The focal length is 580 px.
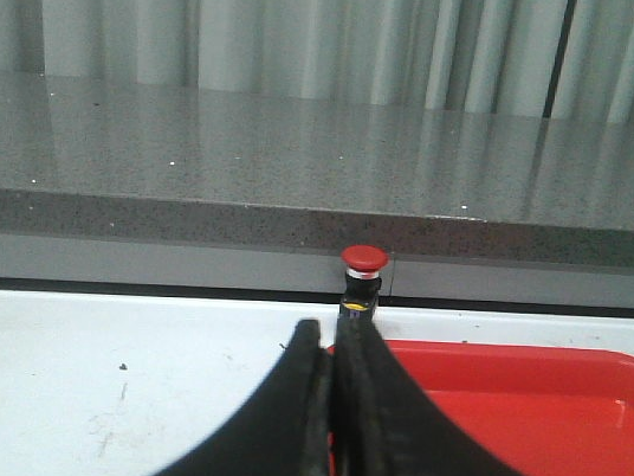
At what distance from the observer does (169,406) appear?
1.331 feet

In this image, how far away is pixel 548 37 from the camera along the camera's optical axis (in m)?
1.093

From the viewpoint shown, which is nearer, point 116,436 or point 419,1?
point 116,436

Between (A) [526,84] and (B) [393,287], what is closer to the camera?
(B) [393,287]

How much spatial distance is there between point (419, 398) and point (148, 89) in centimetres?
105.3

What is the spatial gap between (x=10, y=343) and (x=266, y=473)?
0.464m

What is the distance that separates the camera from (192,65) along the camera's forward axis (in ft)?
3.739

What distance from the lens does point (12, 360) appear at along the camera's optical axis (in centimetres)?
44.5

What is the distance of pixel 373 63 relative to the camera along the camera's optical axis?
3.632ft

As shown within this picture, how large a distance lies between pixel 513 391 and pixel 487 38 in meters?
0.842

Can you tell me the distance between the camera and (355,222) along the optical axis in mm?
524

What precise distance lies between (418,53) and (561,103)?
0.306 metres

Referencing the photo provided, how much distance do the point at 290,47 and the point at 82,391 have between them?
33.10 inches

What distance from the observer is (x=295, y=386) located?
9.1 cm

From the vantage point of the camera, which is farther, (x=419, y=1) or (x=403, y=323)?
(x=419, y=1)

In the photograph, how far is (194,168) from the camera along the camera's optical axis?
60.9cm

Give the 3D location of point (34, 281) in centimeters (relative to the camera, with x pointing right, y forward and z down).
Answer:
(-26.4, 55.8, 4.0)

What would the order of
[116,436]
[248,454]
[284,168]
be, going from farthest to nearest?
[284,168] > [116,436] > [248,454]

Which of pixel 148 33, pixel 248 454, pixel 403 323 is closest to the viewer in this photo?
pixel 248 454

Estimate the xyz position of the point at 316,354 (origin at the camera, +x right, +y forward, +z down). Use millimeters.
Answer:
(0, 105, 21)

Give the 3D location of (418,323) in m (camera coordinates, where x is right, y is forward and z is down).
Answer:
(0.094, 0.534, 0.079)

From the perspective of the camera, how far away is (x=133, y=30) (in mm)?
1073

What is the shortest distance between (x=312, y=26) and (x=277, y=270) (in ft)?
2.179
